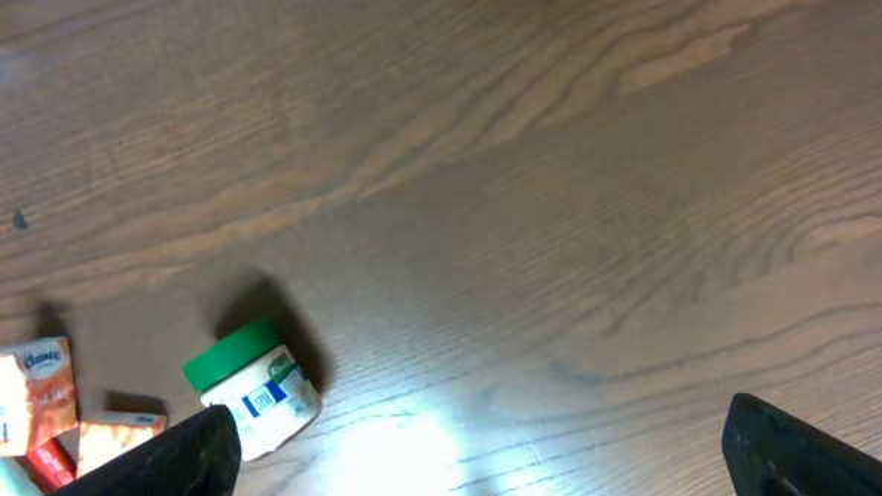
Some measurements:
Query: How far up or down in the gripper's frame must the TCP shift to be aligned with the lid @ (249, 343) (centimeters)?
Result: You'd move 11.9 centimeters down.
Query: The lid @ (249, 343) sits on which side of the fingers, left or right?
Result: My answer: left.
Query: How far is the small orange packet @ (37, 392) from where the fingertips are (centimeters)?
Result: That's about 41.1 centimeters.
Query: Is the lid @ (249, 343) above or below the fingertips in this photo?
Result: The lid @ (249, 343) appears above the fingertips in the photo.
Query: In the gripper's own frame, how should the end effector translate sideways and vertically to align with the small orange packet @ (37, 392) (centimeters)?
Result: Go 31.8 centimeters left and 15.8 centimeters down.
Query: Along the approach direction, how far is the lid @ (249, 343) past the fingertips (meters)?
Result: Close to 0.213 meters.
